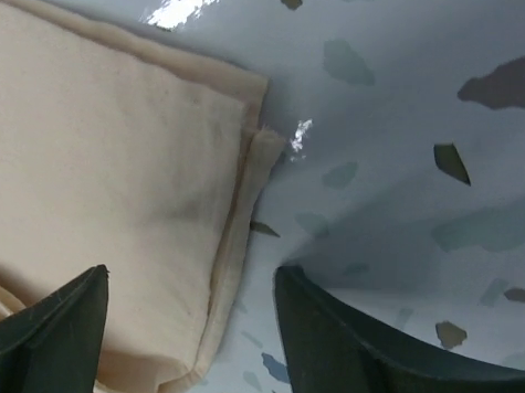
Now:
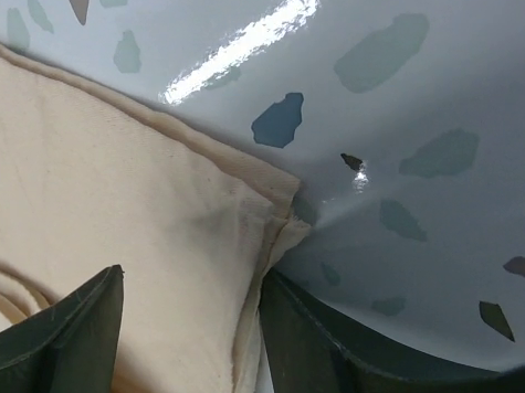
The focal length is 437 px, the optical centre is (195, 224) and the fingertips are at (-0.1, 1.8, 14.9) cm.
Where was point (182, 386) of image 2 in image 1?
[145, 335]
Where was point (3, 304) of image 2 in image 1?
out of view
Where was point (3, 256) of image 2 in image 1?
out of view
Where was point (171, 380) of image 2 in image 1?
[133, 331]
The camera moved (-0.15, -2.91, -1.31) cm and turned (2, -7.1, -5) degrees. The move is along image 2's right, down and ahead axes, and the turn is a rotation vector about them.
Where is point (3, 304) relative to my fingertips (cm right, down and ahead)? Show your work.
Match in image 1: out of view, so can't triangulate
Estimated depth ~ 28.0 cm
Right of the camera = (x - centre x) * depth / focal length = (3 - 195) * 28.0 / 437 = -12.3 cm
Down from the camera = (y - centre y) * depth / focal length = (304 - 224) * 28.0 / 437 = 5.1 cm
Offset = (right, down, depth) - fingertips = (-12.3, 5.1, 28.0) - (-0.1, 1.8, 14.9) = (-12.2, 3.3, 13.1) cm
Between the fingers? no
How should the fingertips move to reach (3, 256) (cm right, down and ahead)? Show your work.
Match in image 1: out of view, so can't triangulate
Estimated depth ~ 26.6 cm
Right of the camera = (x - centre x) * depth / focal length = (3 - 195) * 26.6 / 437 = -11.7 cm
Down from the camera = (y - centre y) * depth / focal length = (256 - 224) * 26.6 / 437 = 1.9 cm
Offset = (right, down, depth) - fingertips = (-11.7, 1.9, 26.6) - (-0.1, 1.8, 14.9) = (-11.6, 0.1, 11.7) cm
Between the fingers? no
